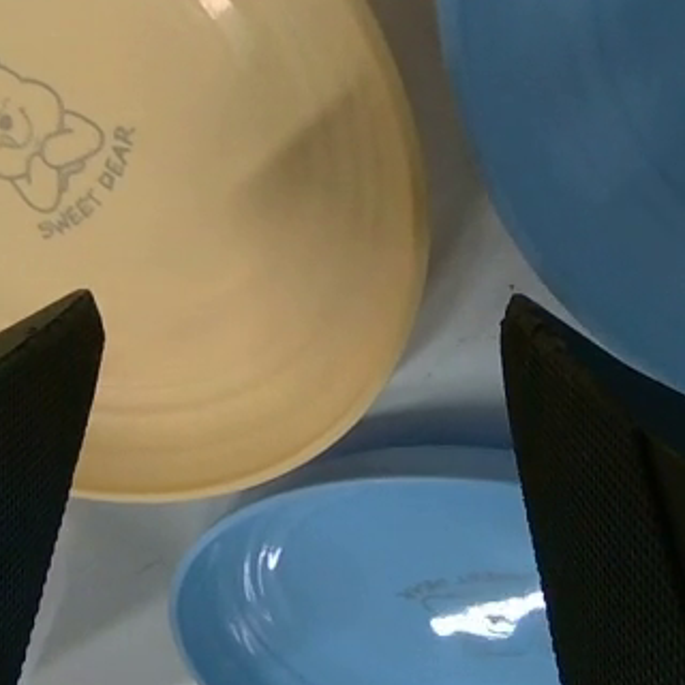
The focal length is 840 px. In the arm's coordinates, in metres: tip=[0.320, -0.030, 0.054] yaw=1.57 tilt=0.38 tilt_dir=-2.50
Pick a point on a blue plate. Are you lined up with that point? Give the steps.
Blue plate: at (369, 591)
Going straight down, the gripper lands at: (345, 206)
Offset right in the picture ≈ 0.007 m
Offset up in the picture ≈ -0.151 m
Picture right, in the arm's axes = (cos(yaw), sin(yaw)) = (cos(1.57), sin(1.57)) = (0.001, 1.000)
Picture up, in the arm's axes = (-sin(yaw), cos(yaw)) = (-1.000, 0.001)
Move = offset right × picture right + offset up × picture up = 0.007 × (0.001, 1.000) + (-0.151) × (-1.000, 0.001) = (0.151, 0.007) m
Target = tip + move = (0.320, -0.030) + (0.151, 0.007) = (0.471, -0.023) m
Length of the move = √(0.151² + 0.007²) = 0.151 m
Lined up (within 0.02 m)? 0.151 ≥ 0.02, so no
